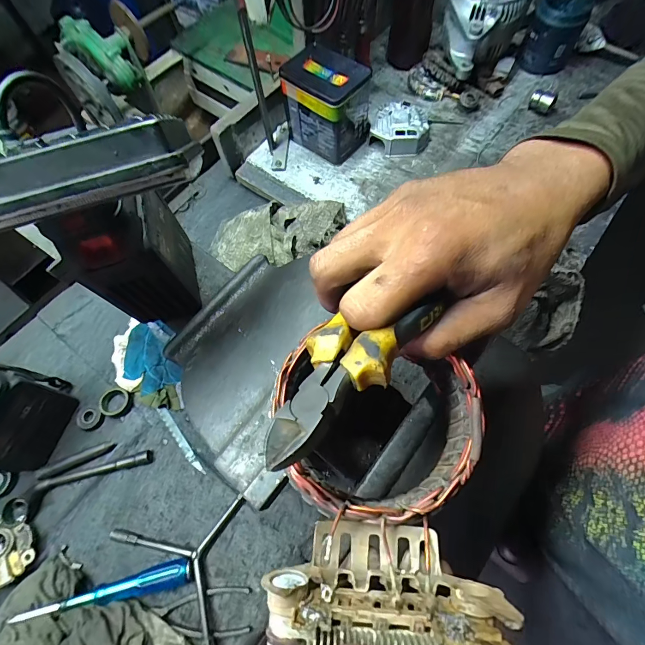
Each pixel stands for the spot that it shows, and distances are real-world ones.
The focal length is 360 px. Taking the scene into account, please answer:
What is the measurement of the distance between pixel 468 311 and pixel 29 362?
0.66 m

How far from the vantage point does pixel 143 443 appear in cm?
52.0

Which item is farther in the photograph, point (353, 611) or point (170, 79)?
point (170, 79)

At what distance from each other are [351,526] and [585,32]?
95.8cm

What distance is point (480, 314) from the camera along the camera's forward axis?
17.4 centimetres

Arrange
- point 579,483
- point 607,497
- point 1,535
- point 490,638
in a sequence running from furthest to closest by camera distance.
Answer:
point 1,535
point 579,483
point 607,497
point 490,638

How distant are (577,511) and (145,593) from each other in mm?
473

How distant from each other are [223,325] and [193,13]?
1.58m

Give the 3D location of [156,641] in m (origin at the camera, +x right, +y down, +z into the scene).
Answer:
(-0.189, 0.361, 0.407)

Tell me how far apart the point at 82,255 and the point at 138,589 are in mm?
396

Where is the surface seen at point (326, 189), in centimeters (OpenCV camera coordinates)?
(0.7, -23.6, 63.6)

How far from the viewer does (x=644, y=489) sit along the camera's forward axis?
0.25m

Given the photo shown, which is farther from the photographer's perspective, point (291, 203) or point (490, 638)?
point (291, 203)

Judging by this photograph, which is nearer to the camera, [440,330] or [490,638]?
[490,638]

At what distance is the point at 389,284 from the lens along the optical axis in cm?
15.9

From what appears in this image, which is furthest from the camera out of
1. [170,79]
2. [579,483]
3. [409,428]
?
[170,79]

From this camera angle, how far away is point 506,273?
0.16 metres

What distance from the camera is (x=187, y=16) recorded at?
54.48 inches

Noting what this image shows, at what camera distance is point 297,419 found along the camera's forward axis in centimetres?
15.2

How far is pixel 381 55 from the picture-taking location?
0.83 metres

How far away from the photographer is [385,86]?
29.49 inches

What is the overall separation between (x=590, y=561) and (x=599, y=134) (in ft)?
1.01

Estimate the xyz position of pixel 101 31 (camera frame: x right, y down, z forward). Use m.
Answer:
(-0.403, -0.531, 0.654)
